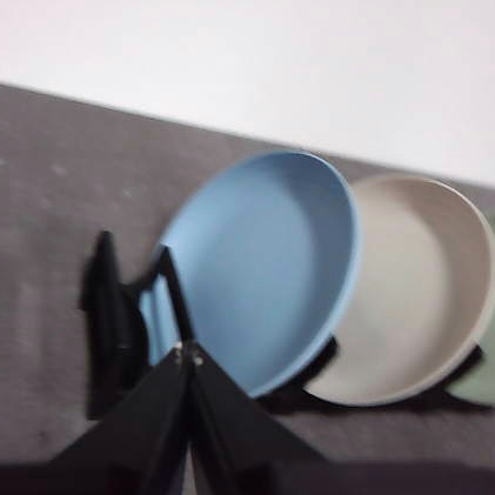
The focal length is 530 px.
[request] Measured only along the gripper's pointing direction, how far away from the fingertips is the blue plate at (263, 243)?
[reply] Something like 0.28 m.
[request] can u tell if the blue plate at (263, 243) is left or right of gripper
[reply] Right.
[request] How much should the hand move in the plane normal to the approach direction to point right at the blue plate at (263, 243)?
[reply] Shift 0.06 m to the right and 0.07 m down.
